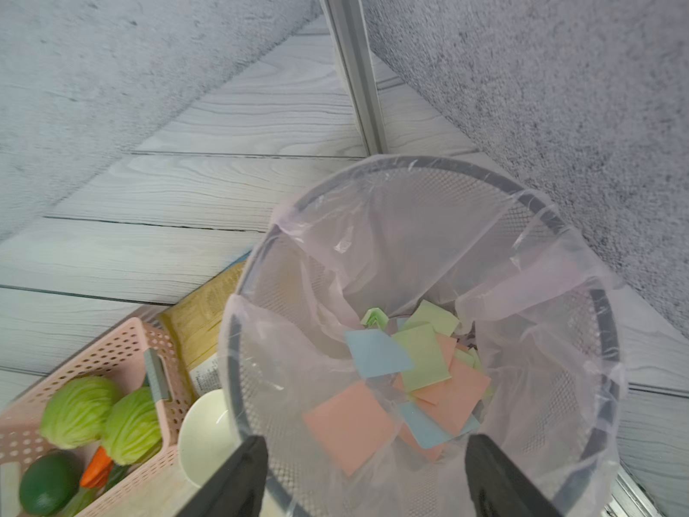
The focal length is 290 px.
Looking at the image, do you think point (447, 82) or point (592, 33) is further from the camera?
point (447, 82)

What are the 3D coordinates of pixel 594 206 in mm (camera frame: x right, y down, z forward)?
(204, -39, 222)

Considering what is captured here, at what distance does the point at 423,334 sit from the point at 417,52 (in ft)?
0.986

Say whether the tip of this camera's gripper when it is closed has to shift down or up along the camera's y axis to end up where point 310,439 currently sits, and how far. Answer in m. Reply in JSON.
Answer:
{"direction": "down", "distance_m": 0.070}

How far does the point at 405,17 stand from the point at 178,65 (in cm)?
27.4

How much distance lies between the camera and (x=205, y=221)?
0.465 metres

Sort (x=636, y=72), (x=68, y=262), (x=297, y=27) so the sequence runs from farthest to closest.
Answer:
(x=68, y=262) → (x=297, y=27) → (x=636, y=72)

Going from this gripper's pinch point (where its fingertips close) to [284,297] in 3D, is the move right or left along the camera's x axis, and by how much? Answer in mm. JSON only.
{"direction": "left", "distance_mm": 60}

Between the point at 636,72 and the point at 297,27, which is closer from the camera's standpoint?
the point at 636,72

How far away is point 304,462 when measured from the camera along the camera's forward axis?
19.2cm

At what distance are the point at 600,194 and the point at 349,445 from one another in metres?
0.268

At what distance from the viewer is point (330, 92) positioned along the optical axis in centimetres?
43.0

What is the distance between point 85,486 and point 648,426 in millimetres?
734

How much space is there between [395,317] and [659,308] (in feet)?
0.799

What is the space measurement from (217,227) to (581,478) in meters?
0.491

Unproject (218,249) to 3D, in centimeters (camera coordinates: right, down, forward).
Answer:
(-20.6, -1.3, 49.9)

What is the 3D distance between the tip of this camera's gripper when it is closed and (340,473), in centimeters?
14.1

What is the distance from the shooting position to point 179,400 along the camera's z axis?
443 mm

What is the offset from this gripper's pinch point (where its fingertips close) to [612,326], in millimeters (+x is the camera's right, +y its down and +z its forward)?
(138, -19, 58)

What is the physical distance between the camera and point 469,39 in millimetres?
256

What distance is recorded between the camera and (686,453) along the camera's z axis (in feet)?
0.805

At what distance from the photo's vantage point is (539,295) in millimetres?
200

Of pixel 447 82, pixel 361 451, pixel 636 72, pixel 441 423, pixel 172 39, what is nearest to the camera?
pixel 636 72

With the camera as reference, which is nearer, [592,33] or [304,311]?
[592,33]

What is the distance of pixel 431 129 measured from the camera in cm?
37.0

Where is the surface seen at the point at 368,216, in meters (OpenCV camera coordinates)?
(0.022, -0.033, 0.256)

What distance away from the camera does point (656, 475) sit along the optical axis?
0.276m
